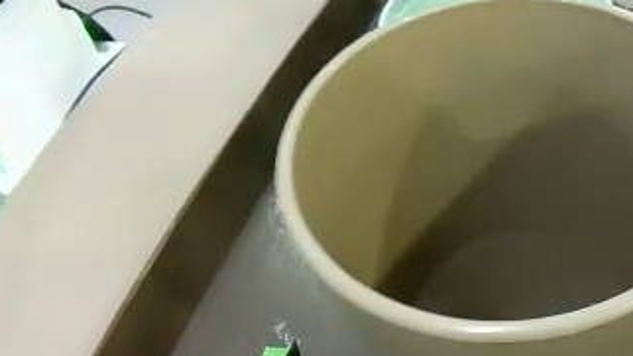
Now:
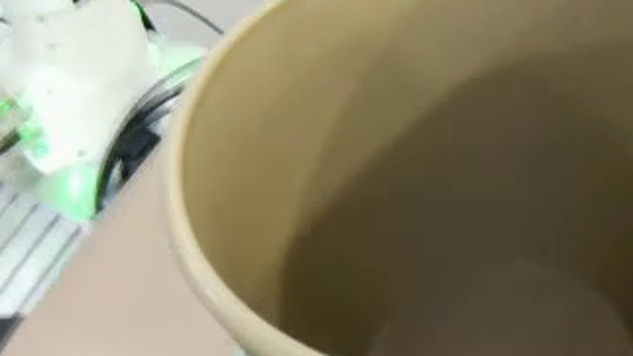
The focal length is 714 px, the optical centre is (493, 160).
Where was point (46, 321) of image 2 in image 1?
out of view
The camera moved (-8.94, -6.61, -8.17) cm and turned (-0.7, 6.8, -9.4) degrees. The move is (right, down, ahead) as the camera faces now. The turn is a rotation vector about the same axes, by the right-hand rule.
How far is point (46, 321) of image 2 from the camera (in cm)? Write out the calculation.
Same point in image 1: out of view, so can't triangulate
Depth by eye ≈ 34.9 cm
